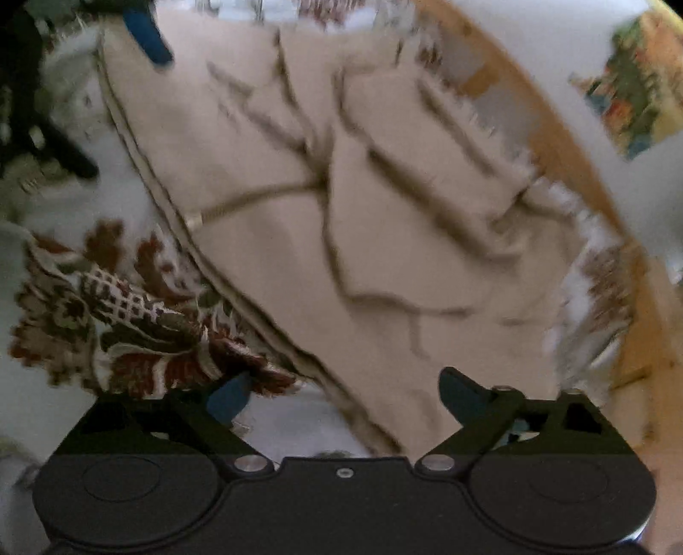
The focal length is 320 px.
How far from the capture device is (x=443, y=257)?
1.006 ft

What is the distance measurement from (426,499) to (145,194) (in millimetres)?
193

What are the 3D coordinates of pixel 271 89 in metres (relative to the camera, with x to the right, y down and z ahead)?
(-0.077, -0.209, 0.269)

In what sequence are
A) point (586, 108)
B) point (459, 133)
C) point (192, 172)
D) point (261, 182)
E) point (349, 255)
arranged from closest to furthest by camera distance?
point (192, 172) → point (261, 182) → point (349, 255) → point (459, 133) → point (586, 108)

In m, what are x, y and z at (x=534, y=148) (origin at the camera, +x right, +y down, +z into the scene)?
(0.407, -0.316, 0.553)

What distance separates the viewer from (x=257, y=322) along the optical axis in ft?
0.52

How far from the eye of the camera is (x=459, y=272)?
1.015ft

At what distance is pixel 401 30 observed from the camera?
46.9 centimetres

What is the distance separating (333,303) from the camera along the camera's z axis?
0.20 m

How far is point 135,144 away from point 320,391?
0.20 metres

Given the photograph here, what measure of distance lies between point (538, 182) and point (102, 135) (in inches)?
24.93

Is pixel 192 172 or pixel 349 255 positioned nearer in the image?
pixel 192 172

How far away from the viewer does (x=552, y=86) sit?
491mm

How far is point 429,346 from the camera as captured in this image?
9.32 inches

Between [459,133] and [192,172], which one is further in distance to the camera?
[459,133]

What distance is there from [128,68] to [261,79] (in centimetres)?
14.1

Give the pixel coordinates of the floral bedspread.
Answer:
[128, 308]

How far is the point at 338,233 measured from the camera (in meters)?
0.23
